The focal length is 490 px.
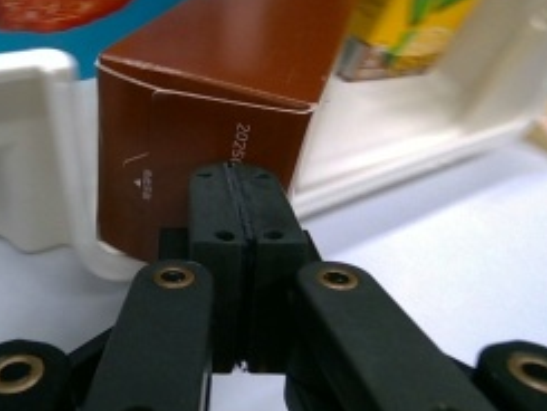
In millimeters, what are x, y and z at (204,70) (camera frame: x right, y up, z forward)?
(-15, 28, 101)

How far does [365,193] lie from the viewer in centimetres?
22.2

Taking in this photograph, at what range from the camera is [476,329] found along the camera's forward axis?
192 mm

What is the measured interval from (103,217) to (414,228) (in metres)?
0.141

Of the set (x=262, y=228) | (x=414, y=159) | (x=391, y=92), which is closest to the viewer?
(x=262, y=228)

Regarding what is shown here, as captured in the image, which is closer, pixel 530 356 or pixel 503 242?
pixel 530 356

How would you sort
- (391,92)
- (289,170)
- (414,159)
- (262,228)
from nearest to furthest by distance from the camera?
(262,228) < (289,170) < (414,159) < (391,92)

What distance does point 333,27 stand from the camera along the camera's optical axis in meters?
0.157

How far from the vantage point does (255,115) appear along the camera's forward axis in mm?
100

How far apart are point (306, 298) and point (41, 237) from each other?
10.4cm

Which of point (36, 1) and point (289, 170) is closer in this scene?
point (289, 170)

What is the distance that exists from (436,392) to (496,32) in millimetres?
273

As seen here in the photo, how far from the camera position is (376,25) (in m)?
0.258

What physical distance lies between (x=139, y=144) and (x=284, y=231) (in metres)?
0.042

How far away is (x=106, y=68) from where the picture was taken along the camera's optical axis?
0.097m

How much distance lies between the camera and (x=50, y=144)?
107 millimetres

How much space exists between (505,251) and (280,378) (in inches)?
5.04

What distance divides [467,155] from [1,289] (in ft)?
0.755

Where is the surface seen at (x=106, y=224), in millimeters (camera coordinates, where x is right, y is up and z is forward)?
(-44, -5, 123)

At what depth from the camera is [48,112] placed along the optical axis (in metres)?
0.096

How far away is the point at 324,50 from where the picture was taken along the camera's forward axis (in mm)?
134

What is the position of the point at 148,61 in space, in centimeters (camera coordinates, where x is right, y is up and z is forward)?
(-2.6, 3.0, 9.8)

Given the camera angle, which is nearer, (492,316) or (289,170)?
(289,170)
